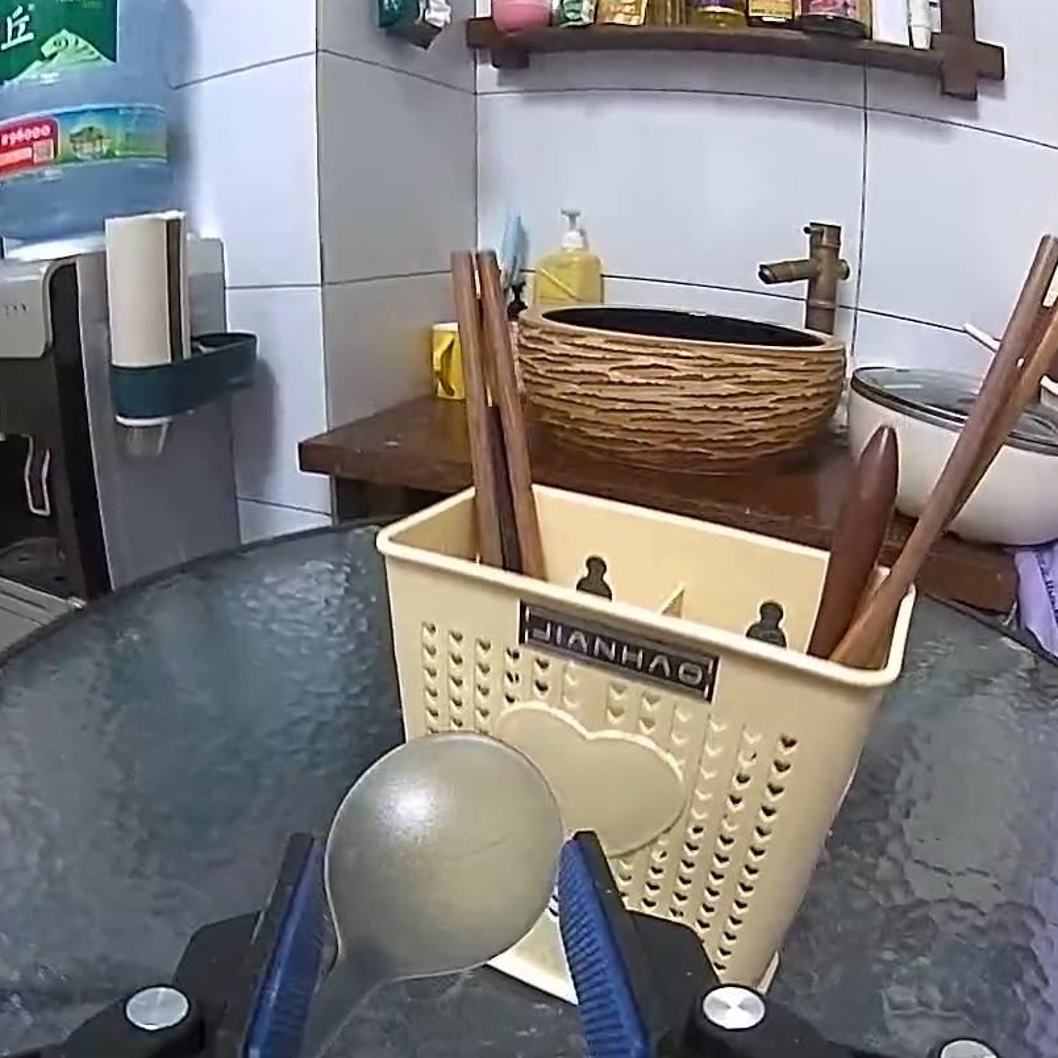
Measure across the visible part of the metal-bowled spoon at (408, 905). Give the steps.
Real size ≈ 3.2 cm
Edge pixels: (343, 803), (451, 973)
Size in pixels = √((451 − 343)² + (973 − 803)²) = 201 px
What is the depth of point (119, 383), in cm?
81.4
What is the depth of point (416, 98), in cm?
93.4
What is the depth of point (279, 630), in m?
0.51
